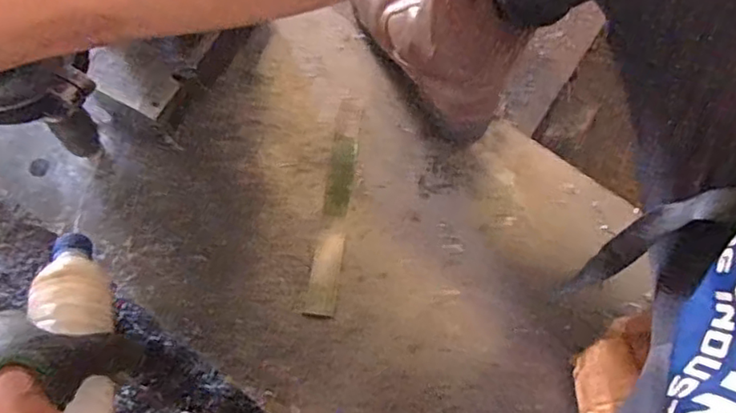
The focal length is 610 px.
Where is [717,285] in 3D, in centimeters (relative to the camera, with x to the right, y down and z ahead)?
(19.8, 4.5, 34.5)

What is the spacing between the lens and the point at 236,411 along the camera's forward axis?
62.1cm

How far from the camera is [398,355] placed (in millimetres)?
666

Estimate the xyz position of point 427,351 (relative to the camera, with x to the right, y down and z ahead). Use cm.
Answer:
(6.6, 16.2, 67.1)

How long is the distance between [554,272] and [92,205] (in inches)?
21.34

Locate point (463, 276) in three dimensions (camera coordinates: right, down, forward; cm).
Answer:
(10.9, 8.1, 69.4)

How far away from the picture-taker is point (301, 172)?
28.59 inches

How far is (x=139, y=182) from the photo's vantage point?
0.720m

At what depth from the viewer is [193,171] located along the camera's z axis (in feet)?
2.388

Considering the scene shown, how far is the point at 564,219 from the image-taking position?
28.44 inches

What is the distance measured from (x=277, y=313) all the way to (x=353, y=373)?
0.107 meters

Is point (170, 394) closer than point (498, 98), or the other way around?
point (170, 394)

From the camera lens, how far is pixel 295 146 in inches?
29.06

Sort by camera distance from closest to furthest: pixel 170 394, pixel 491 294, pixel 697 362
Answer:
pixel 697 362 → pixel 170 394 → pixel 491 294

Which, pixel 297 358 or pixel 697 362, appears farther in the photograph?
pixel 297 358

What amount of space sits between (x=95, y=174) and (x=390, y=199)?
1.163ft

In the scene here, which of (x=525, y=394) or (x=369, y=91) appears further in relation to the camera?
(x=369, y=91)

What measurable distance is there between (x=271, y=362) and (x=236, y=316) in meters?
0.066

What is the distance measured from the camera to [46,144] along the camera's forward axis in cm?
73.1

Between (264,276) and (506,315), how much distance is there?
27.7cm

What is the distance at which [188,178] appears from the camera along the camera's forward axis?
0.726m

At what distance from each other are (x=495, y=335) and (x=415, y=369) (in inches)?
3.85

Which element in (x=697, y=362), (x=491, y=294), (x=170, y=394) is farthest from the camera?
(x=491, y=294)
